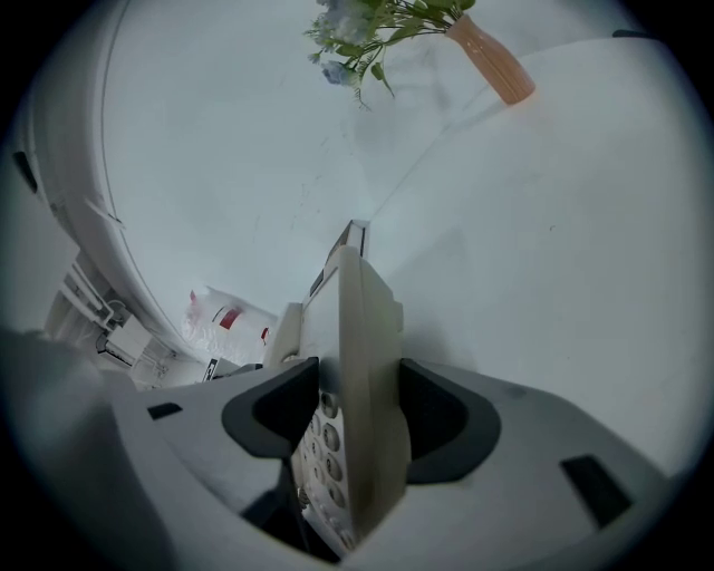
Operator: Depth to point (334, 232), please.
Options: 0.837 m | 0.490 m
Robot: 0.490 m
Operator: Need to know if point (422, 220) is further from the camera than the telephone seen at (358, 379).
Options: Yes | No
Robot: Yes
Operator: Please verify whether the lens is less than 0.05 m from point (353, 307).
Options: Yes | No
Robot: No
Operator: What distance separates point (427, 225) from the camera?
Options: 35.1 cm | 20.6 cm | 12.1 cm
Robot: 20.6 cm
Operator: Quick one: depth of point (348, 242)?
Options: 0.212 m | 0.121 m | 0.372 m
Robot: 0.372 m
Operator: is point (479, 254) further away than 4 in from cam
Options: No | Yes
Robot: Yes
